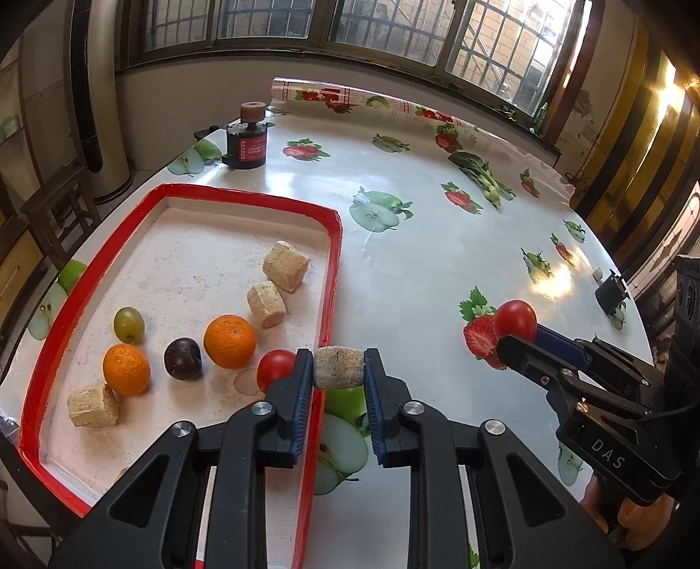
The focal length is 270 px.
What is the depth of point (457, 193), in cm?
40.9
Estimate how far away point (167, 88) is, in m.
1.061
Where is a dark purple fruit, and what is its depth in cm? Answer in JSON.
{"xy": [183, 356], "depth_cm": 14.4}
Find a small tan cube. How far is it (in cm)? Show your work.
Location: (285, 265)
Opposite edges: (267, 253), (302, 279)
Size in pixels = √((302 − 267)² + (279 − 253)²) = 44 px
Actual size ≈ 3.4 cm
Distance = focal length × actual size ÷ size in pixels = 270 × 3.4 ÷ 44 = 20.9 cm
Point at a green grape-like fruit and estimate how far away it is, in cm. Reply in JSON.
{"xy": [130, 327], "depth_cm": 14.5}
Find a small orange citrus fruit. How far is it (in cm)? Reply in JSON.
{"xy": [229, 336], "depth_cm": 15.3}
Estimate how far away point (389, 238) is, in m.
0.292
